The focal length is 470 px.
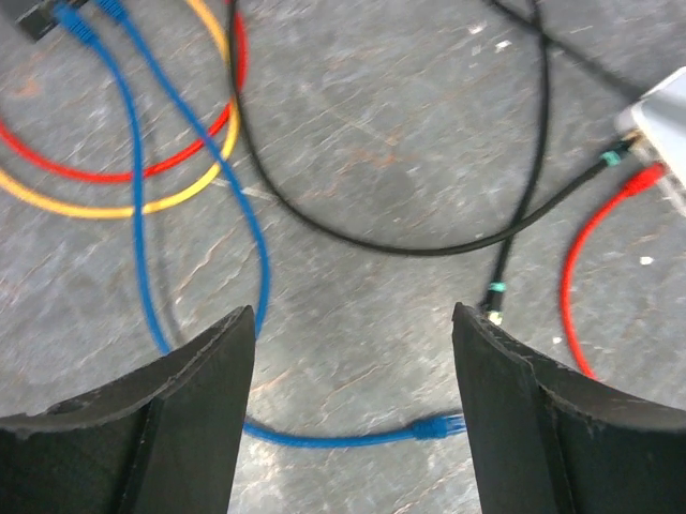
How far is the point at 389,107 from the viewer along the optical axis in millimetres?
349

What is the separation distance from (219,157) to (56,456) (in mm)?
290

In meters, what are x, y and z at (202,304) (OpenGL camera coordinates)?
(-0.096, -0.033, -0.323)

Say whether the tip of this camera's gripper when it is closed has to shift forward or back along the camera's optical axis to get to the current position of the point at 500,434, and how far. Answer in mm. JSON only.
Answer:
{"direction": "back", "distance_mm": 52}

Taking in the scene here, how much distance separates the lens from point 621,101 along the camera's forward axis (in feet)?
1.20

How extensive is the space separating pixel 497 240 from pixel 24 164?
337 mm

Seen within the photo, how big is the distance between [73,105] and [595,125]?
39.1 centimetres

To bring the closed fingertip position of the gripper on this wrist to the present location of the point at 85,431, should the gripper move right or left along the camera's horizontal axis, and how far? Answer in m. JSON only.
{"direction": "left", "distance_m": 0.036}

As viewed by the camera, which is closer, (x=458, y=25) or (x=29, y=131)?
(x=29, y=131)

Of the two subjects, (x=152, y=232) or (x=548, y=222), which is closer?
(x=152, y=232)

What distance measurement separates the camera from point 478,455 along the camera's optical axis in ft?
0.38

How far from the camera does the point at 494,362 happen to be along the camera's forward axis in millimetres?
100

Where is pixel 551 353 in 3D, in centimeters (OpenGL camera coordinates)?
(15.5, -7.2, -33.7)

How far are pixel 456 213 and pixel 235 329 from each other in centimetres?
25.3

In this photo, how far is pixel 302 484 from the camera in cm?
31.4

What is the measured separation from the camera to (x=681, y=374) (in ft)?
1.12

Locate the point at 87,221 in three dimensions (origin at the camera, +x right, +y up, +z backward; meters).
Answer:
(-0.175, 0.025, -0.324)

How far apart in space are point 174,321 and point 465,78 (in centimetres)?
28.1

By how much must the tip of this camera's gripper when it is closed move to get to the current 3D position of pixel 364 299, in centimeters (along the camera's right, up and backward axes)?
(1.2, -1.1, -18.2)

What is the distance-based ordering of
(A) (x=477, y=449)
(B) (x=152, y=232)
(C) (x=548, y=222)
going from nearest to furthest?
(A) (x=477, y=449), (B) (x=152, y=232), (C) (x=548, y=222)

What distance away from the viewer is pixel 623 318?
34.4cm

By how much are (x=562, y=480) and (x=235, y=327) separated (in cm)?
8.4

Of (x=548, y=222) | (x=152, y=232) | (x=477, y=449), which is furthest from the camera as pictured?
(x=548, y=222)

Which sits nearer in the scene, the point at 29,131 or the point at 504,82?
the point at 29,131

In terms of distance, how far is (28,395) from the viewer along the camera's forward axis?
30.9cm

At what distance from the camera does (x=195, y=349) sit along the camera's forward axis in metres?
0.11

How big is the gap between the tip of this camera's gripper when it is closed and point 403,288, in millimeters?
189
